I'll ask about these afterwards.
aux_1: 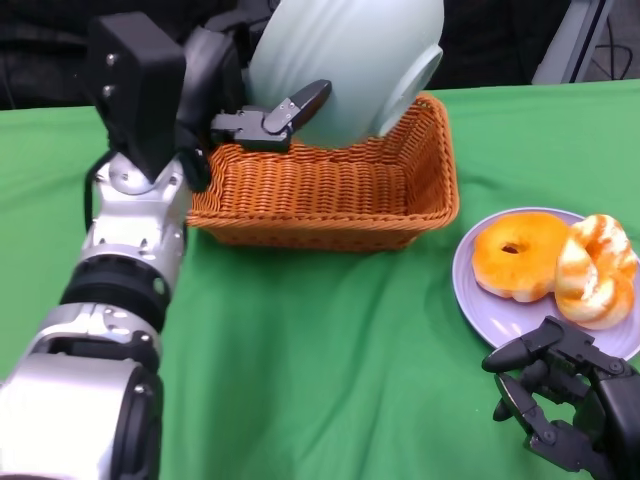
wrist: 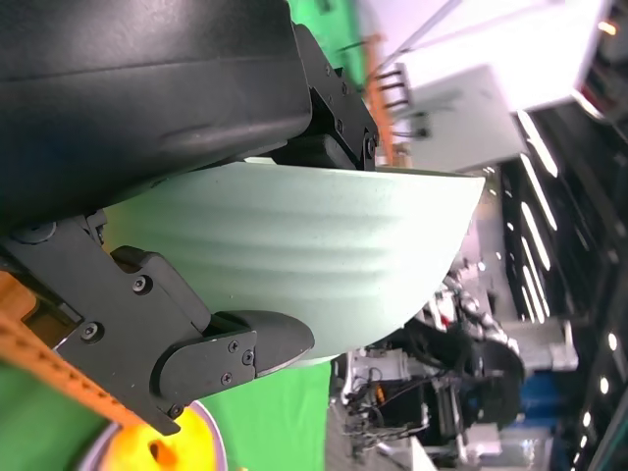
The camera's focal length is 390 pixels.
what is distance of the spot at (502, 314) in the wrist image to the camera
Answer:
4.72 m or so.
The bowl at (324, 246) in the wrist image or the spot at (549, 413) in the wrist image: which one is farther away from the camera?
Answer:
My answer is the spot at (549, 413) in the wrist image.
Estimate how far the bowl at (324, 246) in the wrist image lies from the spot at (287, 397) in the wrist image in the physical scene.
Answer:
It's about 0.57 m.
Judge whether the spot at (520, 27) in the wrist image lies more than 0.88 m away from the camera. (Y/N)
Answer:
Y
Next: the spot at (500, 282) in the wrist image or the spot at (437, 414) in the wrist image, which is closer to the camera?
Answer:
It's the spot at (437, 414) in the wrist image.
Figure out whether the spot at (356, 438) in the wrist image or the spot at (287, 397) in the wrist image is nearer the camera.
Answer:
The spot at (287, 397) in the wrist image is closer.
